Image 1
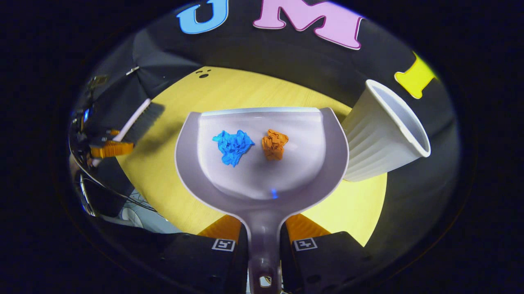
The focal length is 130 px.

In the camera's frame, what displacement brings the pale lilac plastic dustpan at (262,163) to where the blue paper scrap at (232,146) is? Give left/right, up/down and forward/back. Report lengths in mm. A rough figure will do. Left by 37 millimeters, then up by 24 millimeters, then forward by 6 millimeters.
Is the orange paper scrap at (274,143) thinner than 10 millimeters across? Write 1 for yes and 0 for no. 0
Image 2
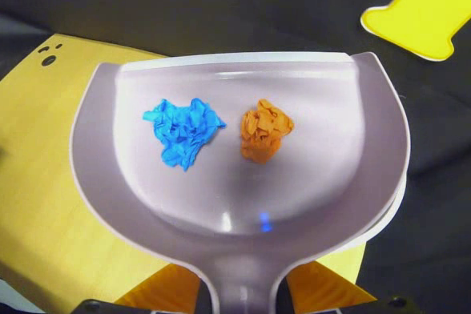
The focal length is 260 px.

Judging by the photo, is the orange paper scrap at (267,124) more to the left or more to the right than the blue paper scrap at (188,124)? Right.
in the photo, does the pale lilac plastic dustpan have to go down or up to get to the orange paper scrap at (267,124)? Up.
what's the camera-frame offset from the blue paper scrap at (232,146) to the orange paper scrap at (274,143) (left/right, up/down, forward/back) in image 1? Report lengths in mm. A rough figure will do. Right by 52 millimeters, then up by 3 millimeters, then back by 1 millimeter.
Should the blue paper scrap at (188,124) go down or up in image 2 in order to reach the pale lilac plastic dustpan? Down.
